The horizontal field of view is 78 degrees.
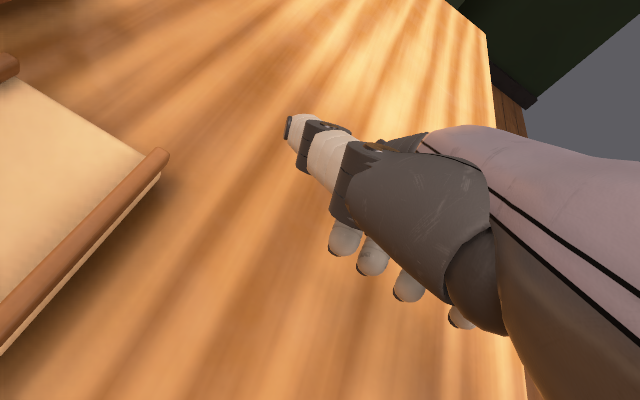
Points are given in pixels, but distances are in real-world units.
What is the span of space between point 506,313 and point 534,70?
12.240ft

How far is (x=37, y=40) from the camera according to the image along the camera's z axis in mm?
255

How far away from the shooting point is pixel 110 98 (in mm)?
260

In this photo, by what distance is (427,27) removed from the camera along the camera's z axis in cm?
68.7

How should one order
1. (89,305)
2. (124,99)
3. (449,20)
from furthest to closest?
(449,20) → (124,99) → (89,305)

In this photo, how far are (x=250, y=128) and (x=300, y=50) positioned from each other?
0.152 metres

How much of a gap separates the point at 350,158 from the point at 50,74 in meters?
0.234

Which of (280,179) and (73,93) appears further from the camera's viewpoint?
(280,179)

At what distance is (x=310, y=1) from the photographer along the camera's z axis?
1.643ft

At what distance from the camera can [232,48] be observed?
1.180 ft

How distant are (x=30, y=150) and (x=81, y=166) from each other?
0.023m

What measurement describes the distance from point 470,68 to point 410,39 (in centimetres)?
14.2

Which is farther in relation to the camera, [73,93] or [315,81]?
[315,81]

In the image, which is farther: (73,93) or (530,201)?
(73,93)

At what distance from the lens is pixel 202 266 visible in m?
0.228

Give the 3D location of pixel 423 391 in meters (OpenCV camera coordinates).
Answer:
(0.068, 0.125, 0.259)

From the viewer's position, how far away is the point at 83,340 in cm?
17.9

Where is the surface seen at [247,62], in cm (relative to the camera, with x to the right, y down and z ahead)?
(-6.6, -12.5, 36.0)

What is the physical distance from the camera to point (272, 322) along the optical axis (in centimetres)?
23.1

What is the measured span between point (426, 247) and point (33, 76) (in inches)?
10.43

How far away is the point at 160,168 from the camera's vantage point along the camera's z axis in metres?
0.222

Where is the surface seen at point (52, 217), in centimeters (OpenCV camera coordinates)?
(-12.6, 0.8, 18.6)

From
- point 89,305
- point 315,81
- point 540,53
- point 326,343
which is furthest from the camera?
point 540,53
